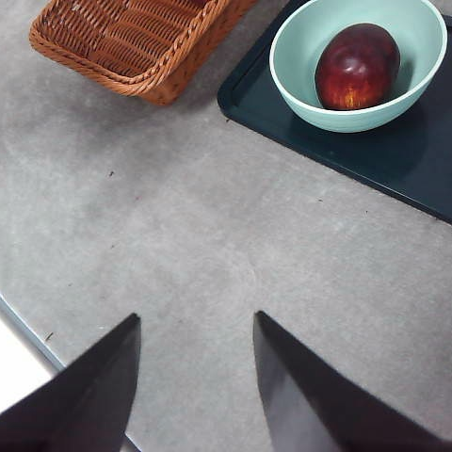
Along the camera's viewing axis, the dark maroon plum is 298 millimeters out.
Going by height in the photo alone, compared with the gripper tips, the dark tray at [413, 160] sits higher.
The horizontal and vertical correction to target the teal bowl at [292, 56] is 78 millimeters to the right and 75 millimeters up.
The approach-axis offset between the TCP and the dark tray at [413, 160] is 208 millimeters.
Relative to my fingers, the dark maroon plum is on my right.
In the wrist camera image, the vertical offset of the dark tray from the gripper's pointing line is 2 millimeters up.
